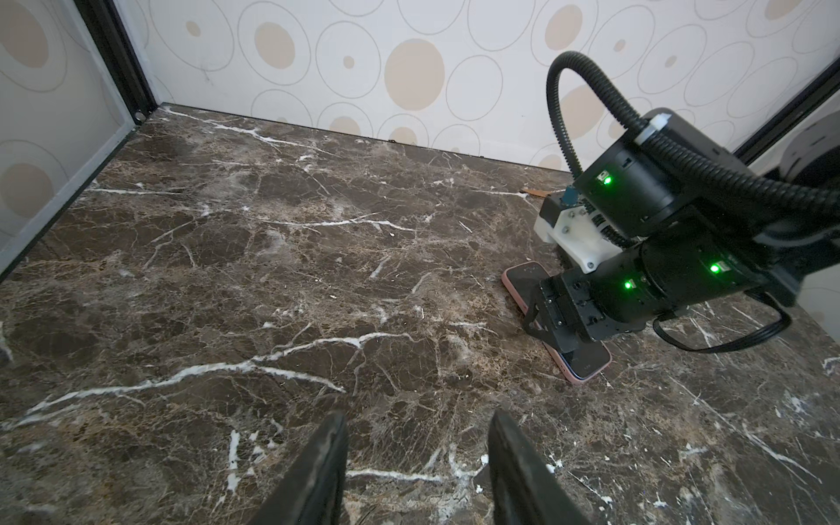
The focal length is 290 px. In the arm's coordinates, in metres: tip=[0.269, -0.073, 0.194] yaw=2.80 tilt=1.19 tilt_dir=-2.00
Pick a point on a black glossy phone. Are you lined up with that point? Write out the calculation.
Black glossy phone: at (584, 362)
Where the gripper would land if lowered vertically: (361, 495)
Error right in the image: about 0.237 m
Error up in the image: about 0.113 m
Image right, in the arm's axes = (cos(yaw), sin(yaw)) = (cos(2.80), sin(2.80)) = (-0.942, 0.335)
Image up, in the arm's axes = (-sin(yaw), cos(yaw)) = (-0.335, -0.942)
Move = error right * image right + error up * image up = 0.237 * (-0.942, 0.335) + 0.113 * (-0.335, -0.942) = (-0.261, -0.027) m
Goal = tip + move = (0.269, -0.073) + (-0.261, -0.027) = (0.008, -0.100) m
Length of the move = sqrt((-0.261)^2 + (-0.027)^2) = 0.262 m
Lined up (within 0.02 m)? 0.262 >= 0.02, so no
